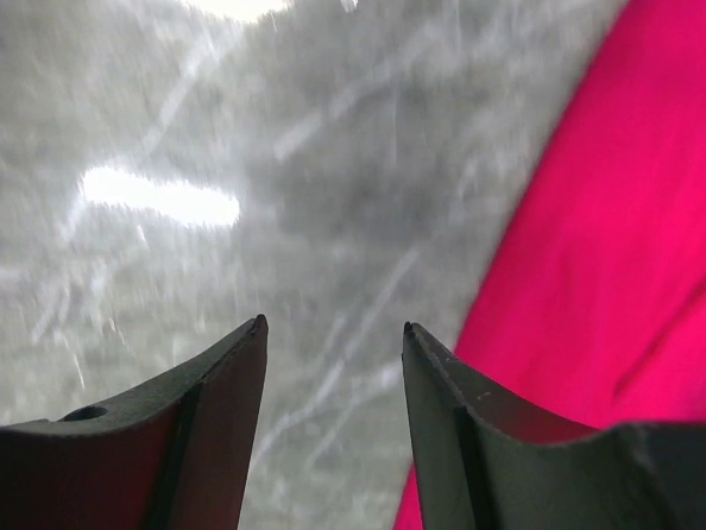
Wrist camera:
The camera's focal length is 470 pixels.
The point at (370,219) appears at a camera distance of 21.4 cm.
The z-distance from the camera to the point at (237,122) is 19.1 cm.
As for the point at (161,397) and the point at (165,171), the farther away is the point at (165,171).
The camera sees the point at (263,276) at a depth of 22.1 cm.
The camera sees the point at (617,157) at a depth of 21.1 cm.
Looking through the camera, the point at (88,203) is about 19.8 cm away.
